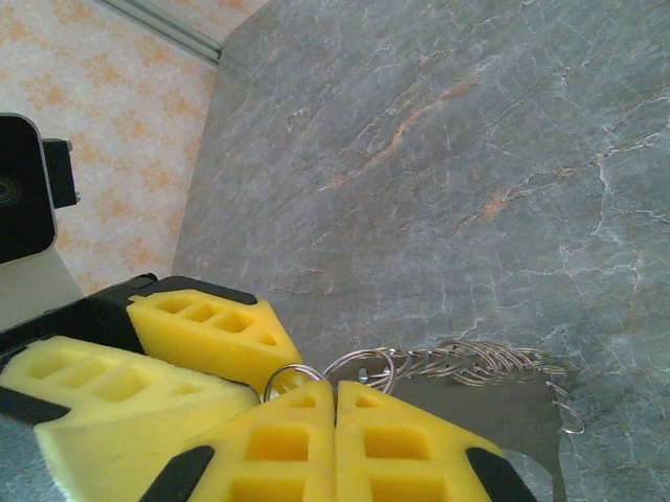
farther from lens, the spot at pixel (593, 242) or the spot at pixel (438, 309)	the spot at pixel (438, 309)
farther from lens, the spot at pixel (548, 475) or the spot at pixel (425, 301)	the spot at pixel (425, 301)
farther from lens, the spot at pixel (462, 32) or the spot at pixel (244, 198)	the spot at pixel (244, 198)
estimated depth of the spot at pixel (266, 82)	544mm
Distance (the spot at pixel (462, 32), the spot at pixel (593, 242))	191mm
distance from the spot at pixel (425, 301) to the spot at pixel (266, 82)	401mm
